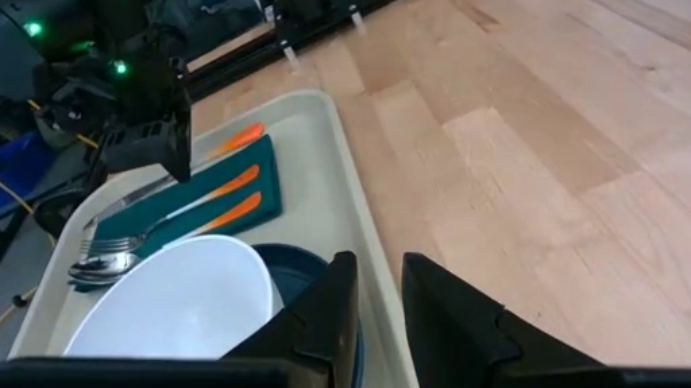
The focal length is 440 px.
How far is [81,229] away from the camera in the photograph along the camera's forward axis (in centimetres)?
49.1

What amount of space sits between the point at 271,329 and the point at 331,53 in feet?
1.857

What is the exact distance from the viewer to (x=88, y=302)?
417mm

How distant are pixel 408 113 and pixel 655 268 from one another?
9.78 inches

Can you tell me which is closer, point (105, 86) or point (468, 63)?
point (105, 86)

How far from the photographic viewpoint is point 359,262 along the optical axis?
331 mm

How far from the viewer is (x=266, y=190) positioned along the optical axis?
414 mm

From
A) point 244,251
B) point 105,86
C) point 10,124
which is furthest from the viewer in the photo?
point 10,124

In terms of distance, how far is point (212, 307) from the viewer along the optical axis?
0.958ft

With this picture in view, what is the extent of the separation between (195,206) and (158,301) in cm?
16.4

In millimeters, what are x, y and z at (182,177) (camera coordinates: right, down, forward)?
(-143, -15, 378)

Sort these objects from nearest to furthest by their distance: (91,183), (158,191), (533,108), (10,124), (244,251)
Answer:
(244,251) → (533,108) → (158,191) → (91,183) → (10,124)

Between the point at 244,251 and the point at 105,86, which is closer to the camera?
the point at 244,251

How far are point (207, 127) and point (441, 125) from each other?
32.7 cm

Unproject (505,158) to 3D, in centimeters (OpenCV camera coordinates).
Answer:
(12.6, -2.8, 35.0)

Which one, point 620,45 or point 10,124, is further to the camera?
point 10,124

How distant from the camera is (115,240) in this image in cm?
45.2

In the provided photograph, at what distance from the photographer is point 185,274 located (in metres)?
0.292

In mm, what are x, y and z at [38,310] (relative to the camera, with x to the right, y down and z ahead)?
(-298, 113, 406)

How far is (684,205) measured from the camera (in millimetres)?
272

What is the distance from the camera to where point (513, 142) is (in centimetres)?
36.0

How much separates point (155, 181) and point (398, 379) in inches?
15.39

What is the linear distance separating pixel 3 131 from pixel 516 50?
11.697ft
